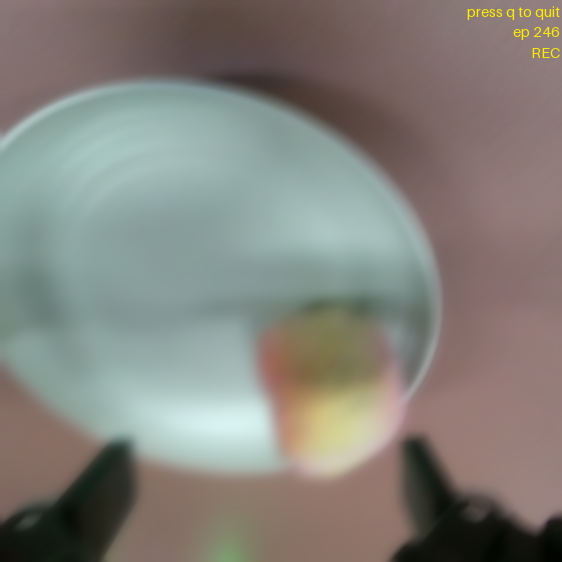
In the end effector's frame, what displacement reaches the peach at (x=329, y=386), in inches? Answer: 1 inch right, 1 inch up, 1 inch forward.
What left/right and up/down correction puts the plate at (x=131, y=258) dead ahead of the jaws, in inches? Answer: 3 inches left, 3 inches up.
